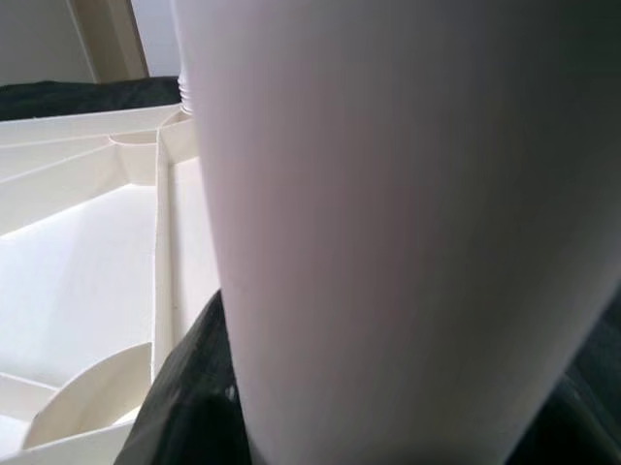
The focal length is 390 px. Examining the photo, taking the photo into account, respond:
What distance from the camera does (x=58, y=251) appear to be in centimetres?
24.9

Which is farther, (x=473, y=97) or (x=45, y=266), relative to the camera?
(x=45, y=266)

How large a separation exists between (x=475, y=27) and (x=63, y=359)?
0.202 meters

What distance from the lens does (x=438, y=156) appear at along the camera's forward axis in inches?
1.67

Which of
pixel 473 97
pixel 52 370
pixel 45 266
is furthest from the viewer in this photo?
pixel 45 266

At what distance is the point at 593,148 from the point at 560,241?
1.2 centimetres

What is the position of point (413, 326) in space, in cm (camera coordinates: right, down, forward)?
(1.4, 1.3, 5.2)

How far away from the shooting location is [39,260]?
242 mm

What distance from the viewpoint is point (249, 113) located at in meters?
0.048

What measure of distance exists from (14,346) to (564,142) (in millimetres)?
228

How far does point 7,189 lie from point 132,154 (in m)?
0.084

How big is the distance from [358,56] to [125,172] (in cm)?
31.0

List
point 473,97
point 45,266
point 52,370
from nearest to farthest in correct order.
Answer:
point 473,97
point 52,370
point 45,266

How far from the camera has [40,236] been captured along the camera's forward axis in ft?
0.865

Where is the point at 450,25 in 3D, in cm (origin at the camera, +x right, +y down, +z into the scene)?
(1.4, -2.0, 3.8)

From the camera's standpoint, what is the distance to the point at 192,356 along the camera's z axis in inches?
2.50

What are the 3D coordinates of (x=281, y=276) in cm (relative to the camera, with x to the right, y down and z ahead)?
(-0.4, 0.7, 5.5)

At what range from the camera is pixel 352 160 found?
4.5 cm

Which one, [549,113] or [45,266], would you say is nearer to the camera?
[549,113]

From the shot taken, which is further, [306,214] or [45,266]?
[45,266]

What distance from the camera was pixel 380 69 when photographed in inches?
1.62

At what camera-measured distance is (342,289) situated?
52mm
